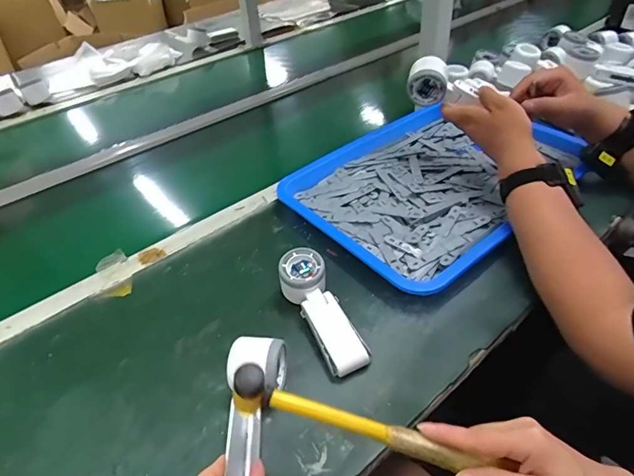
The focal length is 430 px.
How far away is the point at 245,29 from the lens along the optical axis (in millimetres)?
1353

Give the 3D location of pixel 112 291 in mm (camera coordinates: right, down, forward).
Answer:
(-285, 75, 601)

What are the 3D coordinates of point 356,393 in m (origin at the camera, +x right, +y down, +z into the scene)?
(0.043, 0.170, 0.470)

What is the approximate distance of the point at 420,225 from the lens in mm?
629

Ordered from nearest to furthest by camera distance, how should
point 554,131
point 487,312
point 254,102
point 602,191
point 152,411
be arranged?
point 152,411, point 487,312, point 602,191, point 554,131, point 254,102

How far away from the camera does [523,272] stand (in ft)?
1.844

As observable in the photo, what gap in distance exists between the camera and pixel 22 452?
451 mm

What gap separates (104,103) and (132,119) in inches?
3.65

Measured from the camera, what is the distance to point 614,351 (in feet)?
1.478

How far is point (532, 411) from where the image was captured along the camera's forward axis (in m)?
0.575

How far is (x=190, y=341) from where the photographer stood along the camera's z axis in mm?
538

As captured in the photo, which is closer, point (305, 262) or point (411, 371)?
point (411, 371)

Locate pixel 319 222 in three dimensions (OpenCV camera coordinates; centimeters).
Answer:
(0.4, -2.4, 64.3)

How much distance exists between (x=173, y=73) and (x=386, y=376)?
1156 millimetres

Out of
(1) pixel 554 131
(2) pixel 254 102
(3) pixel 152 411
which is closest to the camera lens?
(3) pixel 152 411

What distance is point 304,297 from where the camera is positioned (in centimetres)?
54.8

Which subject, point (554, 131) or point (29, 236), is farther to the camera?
point (29, 236)

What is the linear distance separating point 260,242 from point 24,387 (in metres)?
0.345

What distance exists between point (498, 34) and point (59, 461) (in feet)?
6.921

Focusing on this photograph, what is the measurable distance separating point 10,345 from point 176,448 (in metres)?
0.273

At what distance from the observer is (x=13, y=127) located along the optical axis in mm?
1101

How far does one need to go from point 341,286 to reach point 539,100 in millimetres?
405

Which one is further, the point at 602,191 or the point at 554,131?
the point at 554,131
